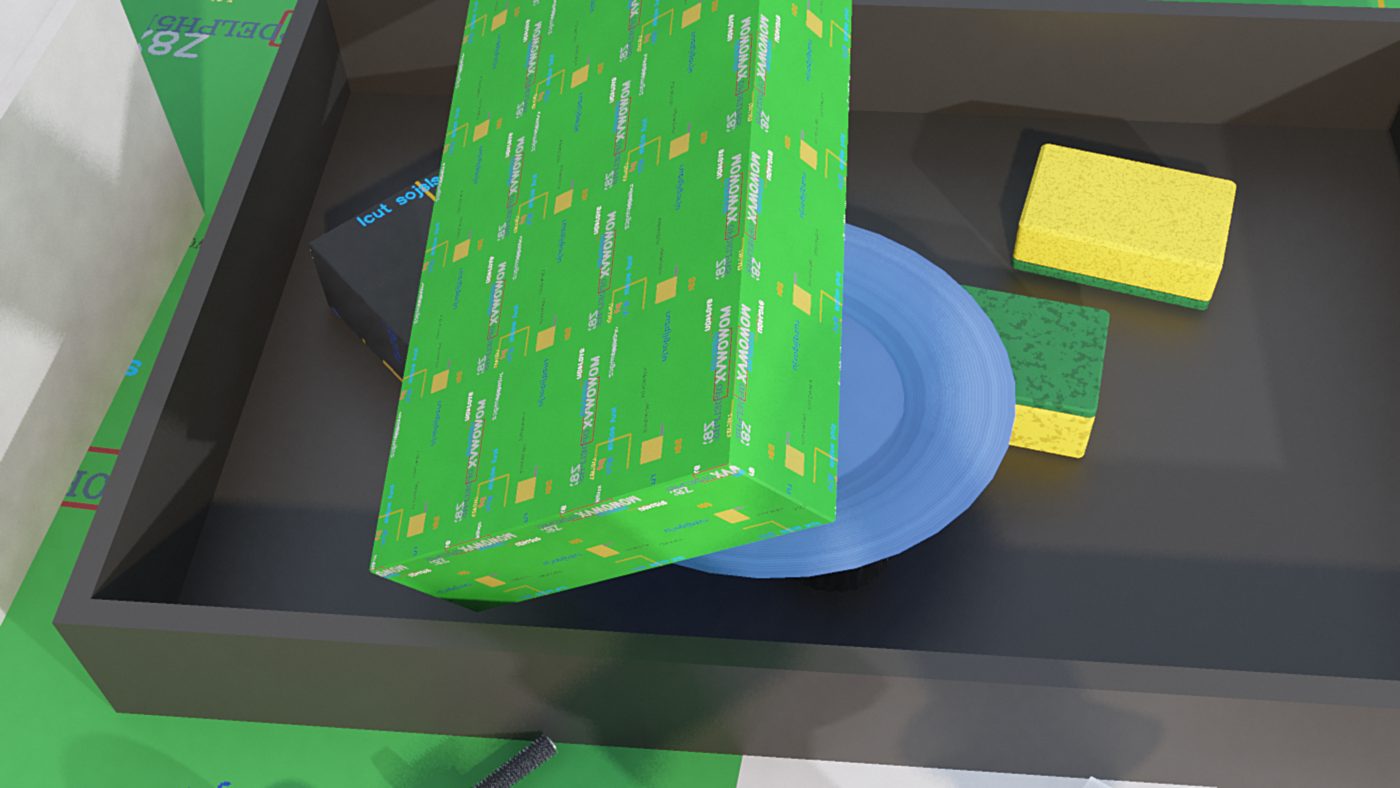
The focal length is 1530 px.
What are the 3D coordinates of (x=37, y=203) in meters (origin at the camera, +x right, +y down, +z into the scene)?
(-0.286, -0.082, 0.660)

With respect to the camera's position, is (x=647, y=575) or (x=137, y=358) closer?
(x=647, y=575)

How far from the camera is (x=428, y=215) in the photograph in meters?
0.746

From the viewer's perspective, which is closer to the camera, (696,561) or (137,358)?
(696,561)

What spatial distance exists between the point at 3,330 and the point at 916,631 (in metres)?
0.407

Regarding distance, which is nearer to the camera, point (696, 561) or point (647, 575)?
point (696, 561)

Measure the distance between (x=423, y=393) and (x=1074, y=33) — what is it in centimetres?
41.0

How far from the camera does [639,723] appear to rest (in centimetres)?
60.4

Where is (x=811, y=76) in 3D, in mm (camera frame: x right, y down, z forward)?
(41, -117, 563)

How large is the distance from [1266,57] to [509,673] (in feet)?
1.689

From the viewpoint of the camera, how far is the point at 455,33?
0.834 metres

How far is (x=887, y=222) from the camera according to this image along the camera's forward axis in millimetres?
799

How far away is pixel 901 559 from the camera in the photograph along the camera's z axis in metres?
0.671

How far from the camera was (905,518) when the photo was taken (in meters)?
0.614

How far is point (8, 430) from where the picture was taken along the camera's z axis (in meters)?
0.657

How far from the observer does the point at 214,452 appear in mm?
701

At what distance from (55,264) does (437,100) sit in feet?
0.844

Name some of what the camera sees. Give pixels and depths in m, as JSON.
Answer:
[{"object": "sponge", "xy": [1125, 226], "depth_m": 0.749}]
